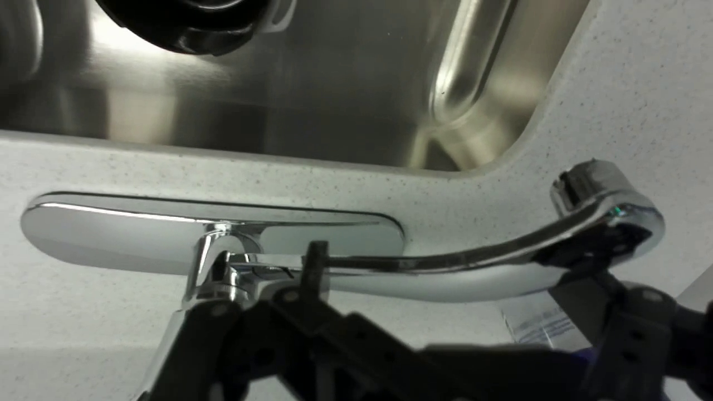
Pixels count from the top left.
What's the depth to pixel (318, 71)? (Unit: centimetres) 38 centimetres or so.
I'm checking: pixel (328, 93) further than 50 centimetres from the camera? Nope.
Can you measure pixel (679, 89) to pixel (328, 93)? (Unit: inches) 11 inches or so.
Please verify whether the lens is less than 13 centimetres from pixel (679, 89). Nope.
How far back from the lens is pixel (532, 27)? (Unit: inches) That's 12 inches.
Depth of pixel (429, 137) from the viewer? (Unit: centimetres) 39 centimetres, roughly.
